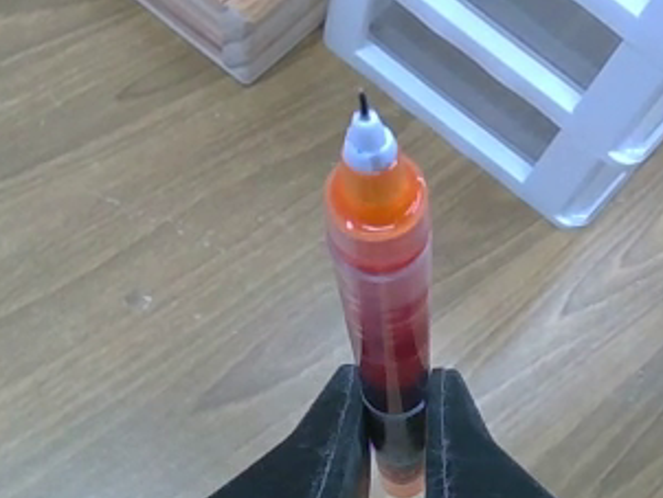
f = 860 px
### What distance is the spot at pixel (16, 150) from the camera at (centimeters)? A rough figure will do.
around 41 centimeters

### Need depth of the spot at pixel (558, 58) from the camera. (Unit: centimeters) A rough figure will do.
around 37 centimeters

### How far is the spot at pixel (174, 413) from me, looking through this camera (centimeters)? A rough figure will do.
around 37 centimeters

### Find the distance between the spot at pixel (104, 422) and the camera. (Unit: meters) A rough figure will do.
around 0.37 meters

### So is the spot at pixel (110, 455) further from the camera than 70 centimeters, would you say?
no

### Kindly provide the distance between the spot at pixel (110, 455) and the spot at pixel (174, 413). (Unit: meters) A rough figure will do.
around 0.03 meters

